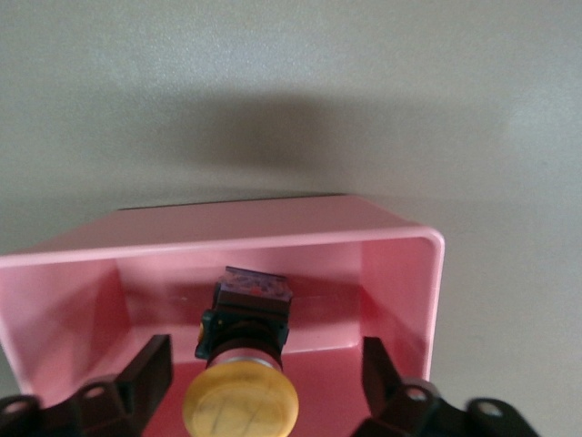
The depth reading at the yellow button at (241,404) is 11.2 cm.
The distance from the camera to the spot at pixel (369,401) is 13.6 cm.
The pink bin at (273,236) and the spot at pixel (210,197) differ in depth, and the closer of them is the pink bin at (273,236).
